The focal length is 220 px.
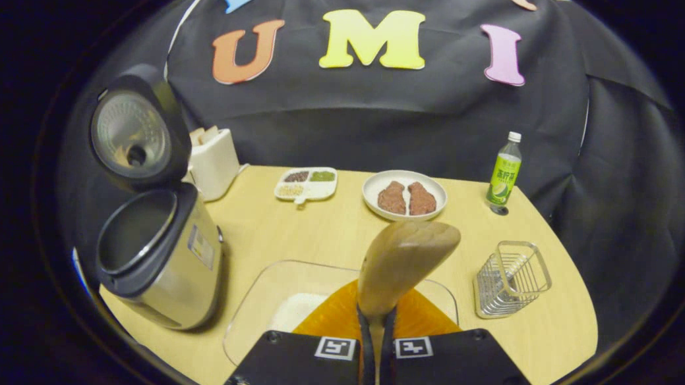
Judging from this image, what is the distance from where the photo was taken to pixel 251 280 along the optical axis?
309 millimetres

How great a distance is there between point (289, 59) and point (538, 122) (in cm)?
95.9

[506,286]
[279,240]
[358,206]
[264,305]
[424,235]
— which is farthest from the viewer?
[358,206]

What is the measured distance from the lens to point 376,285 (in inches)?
3.36

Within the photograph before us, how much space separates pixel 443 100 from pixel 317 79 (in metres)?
0.422

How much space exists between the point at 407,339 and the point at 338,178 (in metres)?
0.549

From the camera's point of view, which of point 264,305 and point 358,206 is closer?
point 264,305

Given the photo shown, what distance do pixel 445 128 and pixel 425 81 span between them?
0.192 m

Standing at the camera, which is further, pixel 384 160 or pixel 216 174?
pixel 384 160

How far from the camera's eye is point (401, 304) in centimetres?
10.2

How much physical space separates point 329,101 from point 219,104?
1.476 feet

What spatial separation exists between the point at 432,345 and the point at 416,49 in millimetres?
772

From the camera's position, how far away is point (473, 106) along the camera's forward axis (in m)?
0.556

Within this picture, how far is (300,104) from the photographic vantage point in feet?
2.154

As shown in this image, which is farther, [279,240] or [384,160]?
[384,160]

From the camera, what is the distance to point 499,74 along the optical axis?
461 millimetres

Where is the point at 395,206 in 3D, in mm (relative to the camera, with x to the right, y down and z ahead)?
(116, 36, 451)

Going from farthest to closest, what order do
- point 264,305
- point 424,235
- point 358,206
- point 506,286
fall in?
1. point 358,206
2. point 264,305
3. point 506,286
4. point 424,235

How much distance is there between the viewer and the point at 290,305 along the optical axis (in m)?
0.266

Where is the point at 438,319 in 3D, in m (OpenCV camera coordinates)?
(0.046, 0.074, 0.081)

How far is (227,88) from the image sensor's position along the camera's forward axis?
0.620 meters

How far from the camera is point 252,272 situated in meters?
0.324

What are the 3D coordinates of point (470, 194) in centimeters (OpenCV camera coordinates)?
(34.2, 0.5, 49.4)
